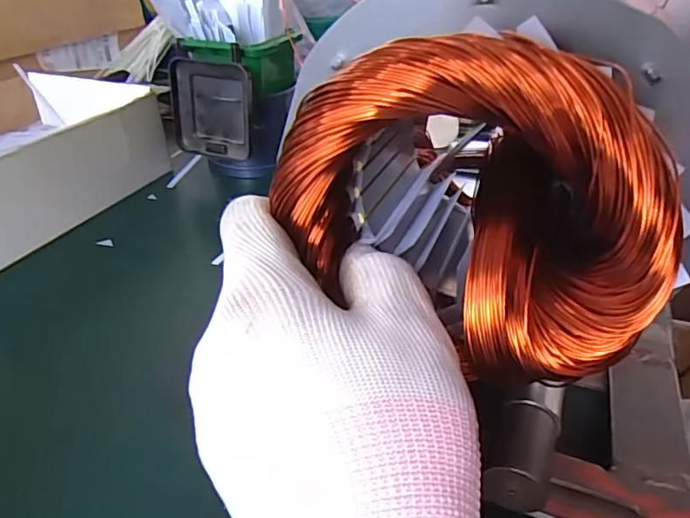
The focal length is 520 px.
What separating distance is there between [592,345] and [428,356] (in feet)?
0.15

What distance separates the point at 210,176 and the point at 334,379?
0.42 meters

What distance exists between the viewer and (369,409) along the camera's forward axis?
12.6cm

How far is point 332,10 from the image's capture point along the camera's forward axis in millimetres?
807

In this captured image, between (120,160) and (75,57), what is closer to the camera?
(120,160)

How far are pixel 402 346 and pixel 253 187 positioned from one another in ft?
1.30

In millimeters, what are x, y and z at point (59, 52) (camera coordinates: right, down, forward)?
(-372, -269, 681)

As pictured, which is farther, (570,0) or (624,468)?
(624,468)

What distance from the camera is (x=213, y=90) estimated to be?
0.46 m

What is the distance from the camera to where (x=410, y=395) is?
0.430 ft

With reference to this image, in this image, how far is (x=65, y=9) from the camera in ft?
2.21

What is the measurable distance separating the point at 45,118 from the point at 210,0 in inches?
9.55

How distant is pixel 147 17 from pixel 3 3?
0.744 ft

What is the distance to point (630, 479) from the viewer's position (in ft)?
0.65

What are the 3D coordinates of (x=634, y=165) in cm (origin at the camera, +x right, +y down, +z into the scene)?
(6.9, -2.2, 12.5)

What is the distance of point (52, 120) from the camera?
0.55m

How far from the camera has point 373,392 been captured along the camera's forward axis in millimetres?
128

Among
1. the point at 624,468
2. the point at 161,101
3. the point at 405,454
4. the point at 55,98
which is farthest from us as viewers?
the point at 161,101

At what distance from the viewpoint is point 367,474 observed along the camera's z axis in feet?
0.39

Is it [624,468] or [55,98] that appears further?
[55,98]

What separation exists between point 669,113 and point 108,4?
777mm

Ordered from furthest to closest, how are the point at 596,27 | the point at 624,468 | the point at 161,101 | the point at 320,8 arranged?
the point at 320,8 > the point at 161,101 > the point at 624,468 > the point at 596,27

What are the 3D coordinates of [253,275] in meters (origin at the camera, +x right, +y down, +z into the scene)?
(-0.026, 0.005, 0.151)
